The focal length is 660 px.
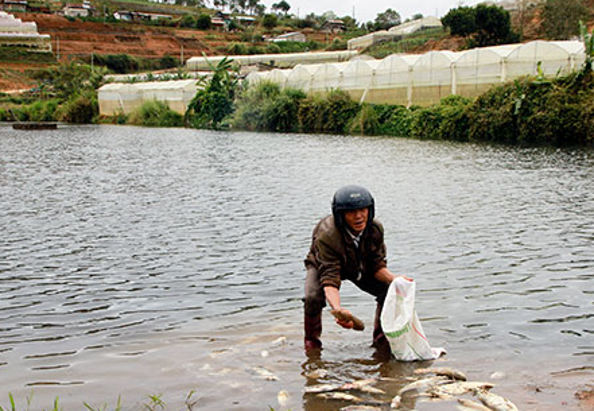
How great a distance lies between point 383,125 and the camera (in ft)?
128

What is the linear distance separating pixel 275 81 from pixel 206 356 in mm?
44840

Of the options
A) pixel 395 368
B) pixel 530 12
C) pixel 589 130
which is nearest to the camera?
pixel 395 368

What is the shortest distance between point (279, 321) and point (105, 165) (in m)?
19.1

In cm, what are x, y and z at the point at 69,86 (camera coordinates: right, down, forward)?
(-2577, -1340, 7453)

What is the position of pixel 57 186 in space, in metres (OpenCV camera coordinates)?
(-6.84, -0.54, 18.67)

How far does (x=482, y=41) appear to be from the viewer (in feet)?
211

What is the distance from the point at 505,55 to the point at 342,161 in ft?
44.1

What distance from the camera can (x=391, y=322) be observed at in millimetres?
5743

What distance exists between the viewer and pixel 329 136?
3887 centimetres

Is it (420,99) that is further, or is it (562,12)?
(562,12)

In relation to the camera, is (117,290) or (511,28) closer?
(117,290)

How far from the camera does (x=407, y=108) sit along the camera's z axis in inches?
1495

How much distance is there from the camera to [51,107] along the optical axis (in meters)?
71.6

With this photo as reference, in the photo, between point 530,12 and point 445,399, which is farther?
point 530,12

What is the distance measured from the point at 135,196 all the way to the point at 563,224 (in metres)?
10.2

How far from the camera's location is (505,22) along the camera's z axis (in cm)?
6291

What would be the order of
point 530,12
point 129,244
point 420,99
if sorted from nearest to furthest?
point 129,244 < point 420,99 < point 530,12

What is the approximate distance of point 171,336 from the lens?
676 centimetres

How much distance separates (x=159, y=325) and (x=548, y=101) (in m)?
26.4

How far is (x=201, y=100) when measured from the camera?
5294 centimetres

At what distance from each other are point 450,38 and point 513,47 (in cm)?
4023

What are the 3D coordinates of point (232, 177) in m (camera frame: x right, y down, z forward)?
(-2.05, -0.89, 20.96)
